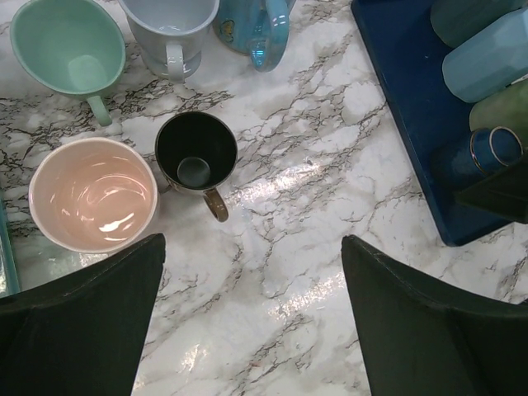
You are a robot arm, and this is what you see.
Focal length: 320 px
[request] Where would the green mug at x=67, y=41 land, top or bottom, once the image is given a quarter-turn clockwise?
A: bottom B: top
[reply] B
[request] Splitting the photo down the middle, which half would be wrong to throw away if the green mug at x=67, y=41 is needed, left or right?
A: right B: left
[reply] B
